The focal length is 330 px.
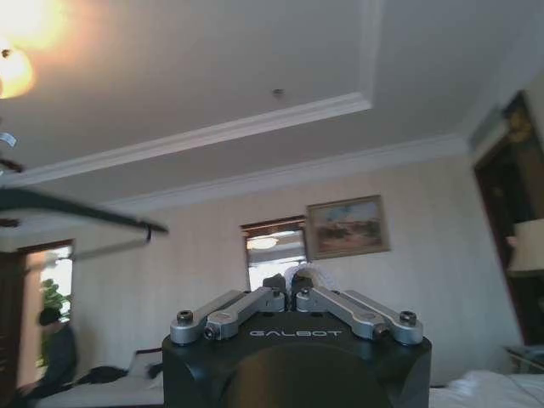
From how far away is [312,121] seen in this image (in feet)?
9.61

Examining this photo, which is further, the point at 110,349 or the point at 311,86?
the point at 110,349

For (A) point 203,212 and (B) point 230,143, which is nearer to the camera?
(B) point 230,143

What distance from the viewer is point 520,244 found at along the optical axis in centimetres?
206.6

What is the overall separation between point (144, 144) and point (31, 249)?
9.080ft

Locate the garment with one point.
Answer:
[320, 274]

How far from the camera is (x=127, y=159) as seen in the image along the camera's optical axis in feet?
10.67

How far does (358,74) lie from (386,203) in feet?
5.05

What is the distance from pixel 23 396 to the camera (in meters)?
3.14

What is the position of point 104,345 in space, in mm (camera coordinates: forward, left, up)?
(3976, 1978, -1682)

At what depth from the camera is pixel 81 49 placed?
6.541 ft

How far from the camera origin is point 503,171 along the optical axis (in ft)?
10.59

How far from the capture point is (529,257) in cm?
197.4

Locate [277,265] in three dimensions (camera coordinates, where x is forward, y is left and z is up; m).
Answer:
(3.656, -0.102, -0.652)

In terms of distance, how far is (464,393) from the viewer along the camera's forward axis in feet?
4.49

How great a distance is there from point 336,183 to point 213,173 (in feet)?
4.61

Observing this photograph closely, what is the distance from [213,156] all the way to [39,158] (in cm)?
170.6

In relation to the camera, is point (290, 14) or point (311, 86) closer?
point (290, 14)
